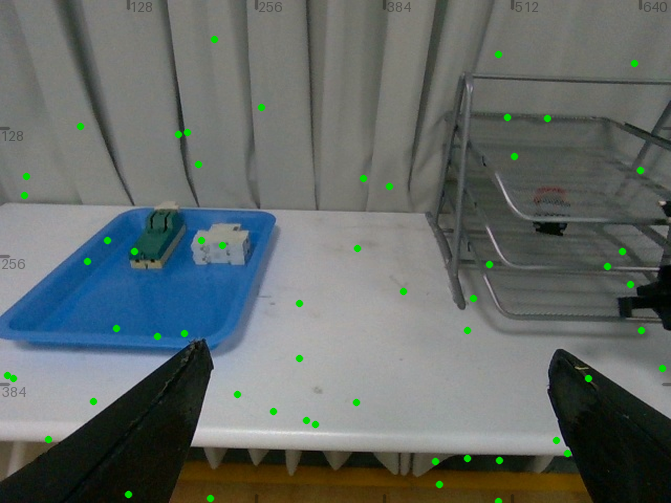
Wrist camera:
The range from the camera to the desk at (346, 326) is 513 mm.
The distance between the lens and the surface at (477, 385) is 435 mm.
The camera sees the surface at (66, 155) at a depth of 711 mm.
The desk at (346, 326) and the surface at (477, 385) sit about 163 mm from each other.
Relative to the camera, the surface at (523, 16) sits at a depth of 585 mm.
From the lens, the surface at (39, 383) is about 431 mm away.
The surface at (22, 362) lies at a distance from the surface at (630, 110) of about 894 mm.
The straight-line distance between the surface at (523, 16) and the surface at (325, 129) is 324 mm.
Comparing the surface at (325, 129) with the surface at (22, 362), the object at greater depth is the surface at (325, 129).
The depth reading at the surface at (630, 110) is 645 mm.
